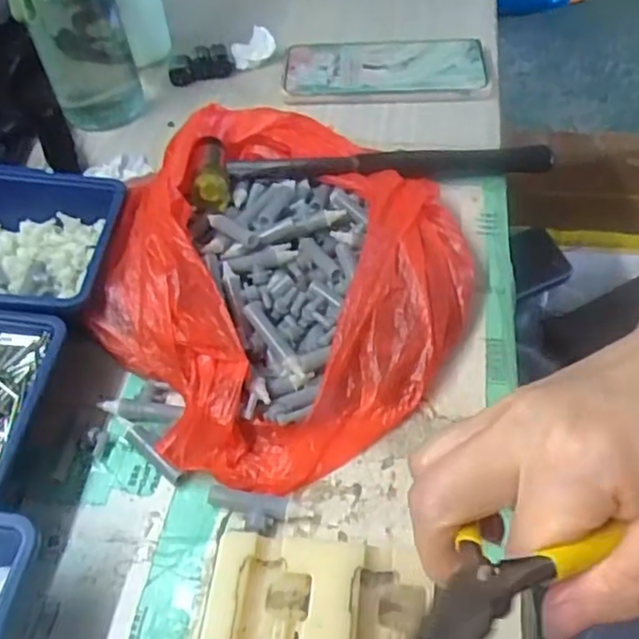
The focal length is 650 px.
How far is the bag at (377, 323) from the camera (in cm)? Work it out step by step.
Opposite edges: (356, 144), (179, 470)
Physical span parallel to the image plane ≈ 21.5 cm
Apparent span = √((356 - 179)² + (470 - 144)²) = 371 px
Distance from the camera = focal length · physical span / apparent span = 650 · 21.5 / 371 = 37.7 cm
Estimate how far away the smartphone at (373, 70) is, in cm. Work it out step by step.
Opposite edges: (284, 70), (484, 65)
Physical span parallel to the image plane ≈ 15.8 cm
Apparent span = √((484 - 284)² + (70 - 65)²) = 200 px
Distance from the camera = focal length · physical span / apparent span = 650 · 15.8 / 200 = 51.4 cm
